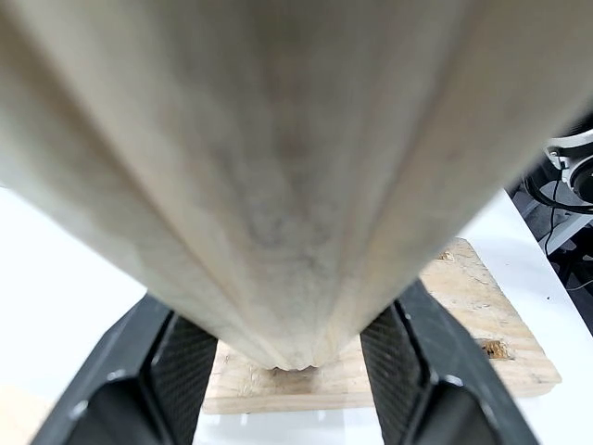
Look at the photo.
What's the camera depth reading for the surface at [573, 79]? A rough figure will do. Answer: From the lens, the surface at [573, 79] is about 3 centimeters away.
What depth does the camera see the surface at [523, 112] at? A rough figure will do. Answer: From where the picture was taken, the surface at [523, 112] is about 3 centimeters away.
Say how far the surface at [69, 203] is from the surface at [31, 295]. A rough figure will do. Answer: Straight-line distance, the surface at [69, 203] to the surface at [31, 295]: 19 centimeters.
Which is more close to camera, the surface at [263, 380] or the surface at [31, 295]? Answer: The surface at [263, 380] and the surface at [31, 295] differ in depth, and the closer of them is the surface at [263, 380].
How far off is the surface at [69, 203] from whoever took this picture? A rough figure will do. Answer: In this image, the depth of the surface at [69, 203] is roughly 4 centimeters.
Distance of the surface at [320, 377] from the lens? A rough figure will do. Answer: The range from the camera to the surface at [320, 377] is 12 centimeters.
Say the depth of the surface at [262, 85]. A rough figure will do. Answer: The surface at [262, 85] appears at a camera distance of 3 centimeters.
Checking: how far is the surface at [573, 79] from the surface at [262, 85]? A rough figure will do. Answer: The 3D distance between the surface at [573, 79] and the surface at [262, 85] comes to 3 centimeters.
